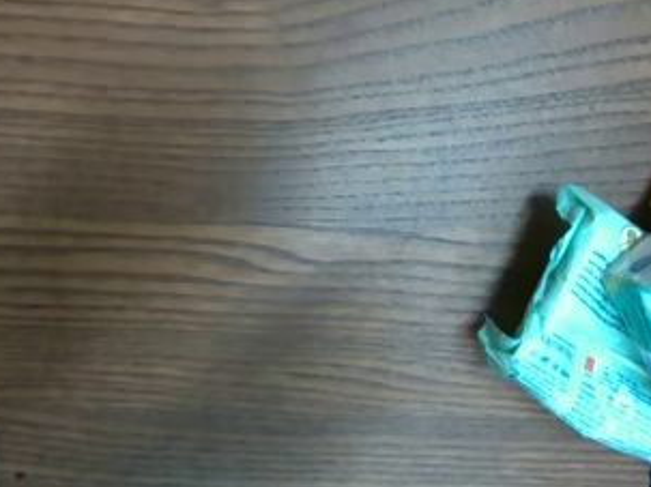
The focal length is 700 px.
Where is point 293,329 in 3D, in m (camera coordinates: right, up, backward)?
(-0.012, -0.033, -0.271)

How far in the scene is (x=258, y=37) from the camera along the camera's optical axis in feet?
0.864

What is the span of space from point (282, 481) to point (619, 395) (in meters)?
0.128

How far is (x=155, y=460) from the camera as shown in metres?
0.271

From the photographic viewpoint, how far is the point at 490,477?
0.279 meters

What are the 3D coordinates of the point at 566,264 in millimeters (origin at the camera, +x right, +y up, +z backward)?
(81, -7, -238)

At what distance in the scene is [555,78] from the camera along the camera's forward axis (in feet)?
0.889

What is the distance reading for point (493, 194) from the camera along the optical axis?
272 mm

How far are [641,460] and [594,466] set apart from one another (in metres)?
0.019

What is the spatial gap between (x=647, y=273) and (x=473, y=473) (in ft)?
0.349

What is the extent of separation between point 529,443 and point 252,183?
0.149 metres

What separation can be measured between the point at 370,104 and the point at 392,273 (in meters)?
0.066

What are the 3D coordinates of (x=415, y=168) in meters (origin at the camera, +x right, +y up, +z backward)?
(0.035, 0.029, -0.270)

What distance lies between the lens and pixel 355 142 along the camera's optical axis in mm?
268

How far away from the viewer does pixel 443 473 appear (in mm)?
278

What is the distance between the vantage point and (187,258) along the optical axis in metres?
0.267

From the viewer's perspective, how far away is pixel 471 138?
270 millimetres

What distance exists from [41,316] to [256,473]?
0.333 feet
